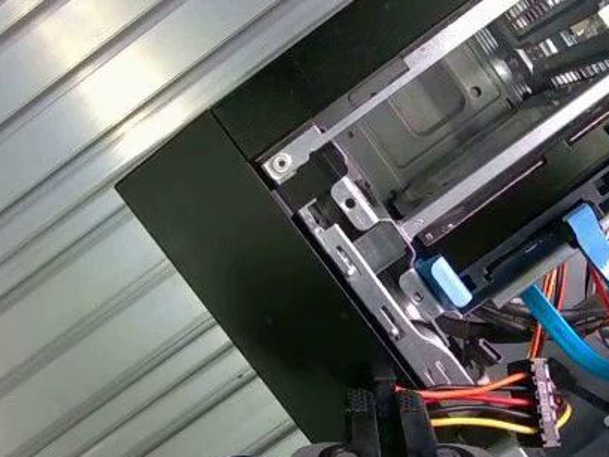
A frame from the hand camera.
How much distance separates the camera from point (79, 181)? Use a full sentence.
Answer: Point (79, 181) lies at roughly 35.3 cm from the camera.
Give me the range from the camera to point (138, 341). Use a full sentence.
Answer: Measured from the camera, point (138, 341) is 36.3 cm away.
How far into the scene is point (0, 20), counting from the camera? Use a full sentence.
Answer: The estimated depth of point (0, 20) from the camera is 34.3 cm.
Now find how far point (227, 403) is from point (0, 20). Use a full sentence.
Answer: From point (0, 20) to point (227, 403) it is 25.9 cm.
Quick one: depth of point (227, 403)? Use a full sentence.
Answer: The distance from the camera to point (227, 403) is 36.4 cm.
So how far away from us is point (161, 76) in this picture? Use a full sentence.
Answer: From the viewpoint of this photo, point (161, 76) is 34.0 cm away.
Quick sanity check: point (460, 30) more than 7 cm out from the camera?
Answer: yes
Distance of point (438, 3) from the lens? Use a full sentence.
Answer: Point (438, 3) appears at a camera distance of 15.6 cm.
